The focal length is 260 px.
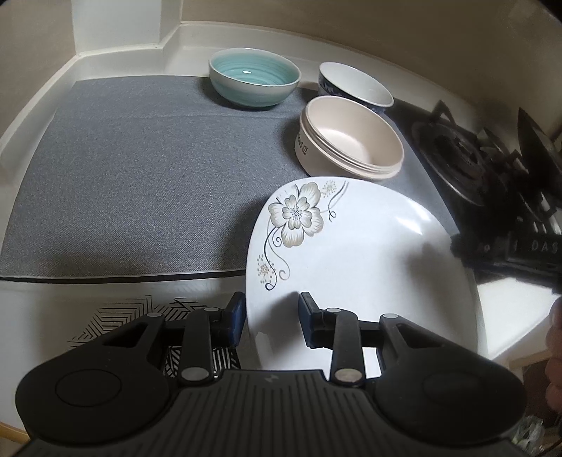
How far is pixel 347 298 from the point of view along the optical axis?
0.607 feet

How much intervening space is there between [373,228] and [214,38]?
0.47 meters

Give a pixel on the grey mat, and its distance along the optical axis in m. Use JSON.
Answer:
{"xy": [140, 183], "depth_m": 0.219}

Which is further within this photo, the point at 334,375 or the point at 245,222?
the point at 245,222

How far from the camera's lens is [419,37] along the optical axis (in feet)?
1.31

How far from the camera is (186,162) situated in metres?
0.24

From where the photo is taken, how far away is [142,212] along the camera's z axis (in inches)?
8.09

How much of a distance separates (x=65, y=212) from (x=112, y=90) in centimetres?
19.8

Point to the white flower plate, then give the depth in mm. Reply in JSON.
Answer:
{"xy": [369, 267], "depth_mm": 202}

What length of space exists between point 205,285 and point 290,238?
0.07 m

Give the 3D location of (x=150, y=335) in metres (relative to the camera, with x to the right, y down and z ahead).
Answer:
(-0.041, 0.033, 0.075)

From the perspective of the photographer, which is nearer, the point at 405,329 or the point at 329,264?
the point at 405,329

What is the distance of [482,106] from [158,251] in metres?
0.93

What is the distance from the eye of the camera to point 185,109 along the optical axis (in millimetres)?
283

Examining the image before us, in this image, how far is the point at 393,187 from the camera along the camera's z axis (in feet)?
0.97

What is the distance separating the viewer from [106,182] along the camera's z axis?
211 mm

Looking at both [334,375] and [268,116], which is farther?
[268,116]

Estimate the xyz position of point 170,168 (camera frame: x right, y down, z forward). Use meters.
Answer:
(-0.102, -0.066, 0.235)

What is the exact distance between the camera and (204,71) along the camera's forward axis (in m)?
0.35
